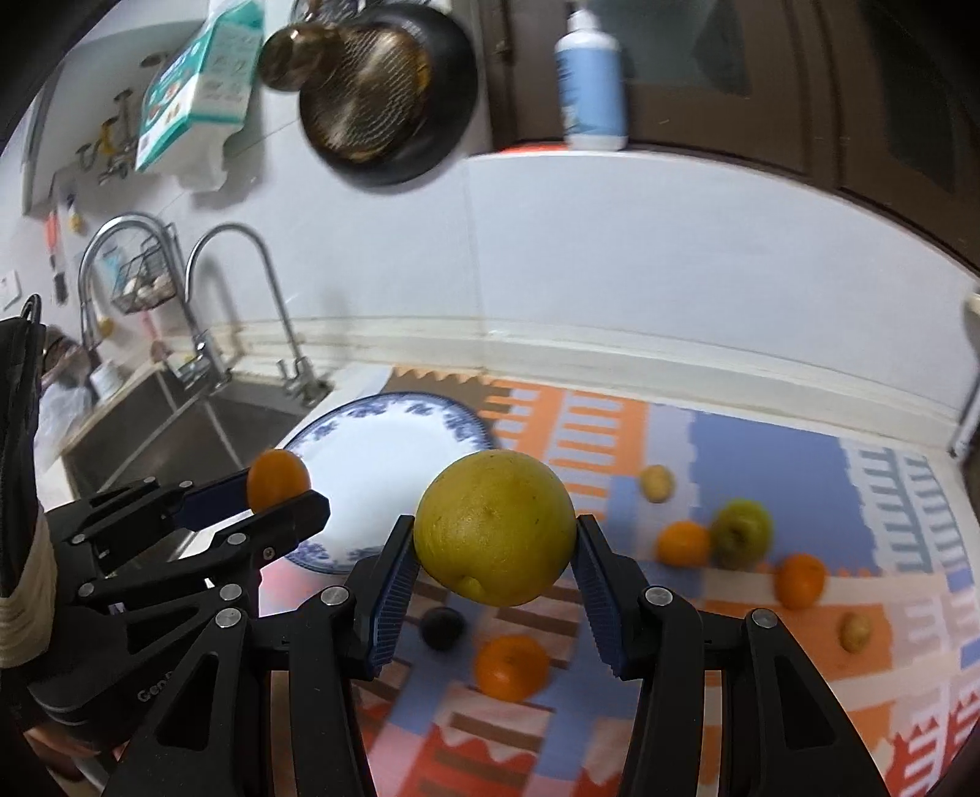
Input: In a right-to-left scan of the image, is the faucet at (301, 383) met before or after the midpoint?
[1] after
[2] before
Output: [1]
Input: Turn this picture through a half turn: is the faucet then on the right or left of it?
[1] left
[2] right
Output: [2]
Input: Sorting objects by depth in ascending order, with depth measured from the camera, which comes last, the yellow fruit at (495, 521) or the faucet?
[1] the yellow fruit
[2] the faucet
Output: [2]
